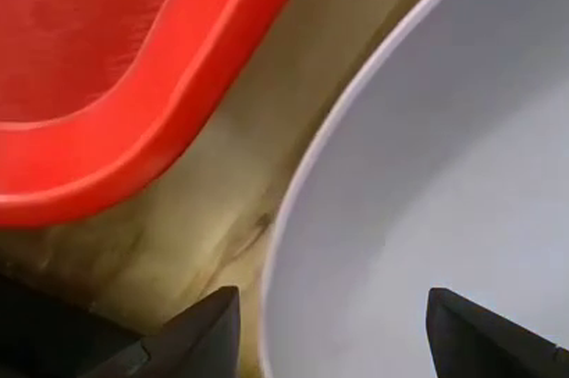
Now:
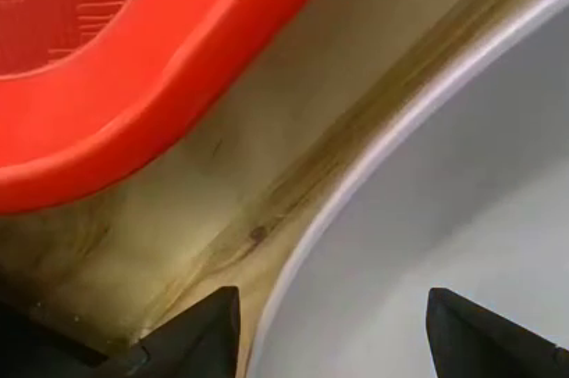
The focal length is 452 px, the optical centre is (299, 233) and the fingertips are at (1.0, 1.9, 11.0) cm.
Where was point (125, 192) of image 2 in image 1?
[154, 195]
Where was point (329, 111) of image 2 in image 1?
[306, 108]
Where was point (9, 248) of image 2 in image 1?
[66, 257]
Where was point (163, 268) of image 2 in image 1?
[190, 261]
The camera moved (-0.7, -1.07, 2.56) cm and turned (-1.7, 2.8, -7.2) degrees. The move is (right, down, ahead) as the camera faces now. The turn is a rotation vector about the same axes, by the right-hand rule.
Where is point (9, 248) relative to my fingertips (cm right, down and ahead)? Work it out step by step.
Same point in image 1: (66, 257)
Lens distortion: small
Corrected for the turn = (66, 257) rotated by (1.7, -2.8, 7.2) degrees = (37, 212)
Shift in y = 212 − 248 = -36 px
Pixels from centre = 212 − 233 = -21 px
Depth = (focal length × move down − pixels from centre × move ahead) / shift = (452 × (-1.07) − (-21) × 2.56) / (-36) = (-483.64 − (-53.76)) / (-36) = -429.88 / (-36) = 11.9 cm
Right of the camera = (x − centre x) × depth / focal length = (9 − 299) × 11.9 / 452 = -7.6 cm
Down from the camera = (y − centre y) × depth / focal length = (248 − 233) × 11.9 / 452 = 0.4 cm
From the fingertips = (right, down, depth) − fingertips = (-7.6, 0.4, 11.9) − (1.0, 1.9, 11.0) = (-8.6, -1.5, 0.9) cm
If I closed now, would that point be between the fingertips? no
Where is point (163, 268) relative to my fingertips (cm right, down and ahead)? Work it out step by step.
Same point in image 1: (190, 261)
Lens distortion: small
Corrected for the turn = (190, 261) rotated by (1.7, -2.8, 7.2) degrees = (165, 232)
Shift in y = 232 − 268 = -36 px
Pixels from centre = 232 − 233 = -1 px
Depth = (focal length × move down − pixels from centre × move ahead) / shift = (452 × (-1.07) − (-1) × 2.56) / (-36) = (-483.64 − (-2.56)) / (-36) = -481.08 / (-36) = 13.4 cm
Right of the camera = (x − centre x) × depth / focal length = (163 − 299) × 13.4 / 452 = -4.0 cm
Down from the camera = (y − centre y) × depth / focal length = (268 − 233) × 13.4 / 452 = 1.0 cm
From the fingertips = (right, down, depth) − fingertips = (-4.0, 1.0, 13.4) − (1.0, 1.9, 11.0) = (-5.0, -0.9, 2.4) cm
If I closed now, would that point be between the fingertips? no
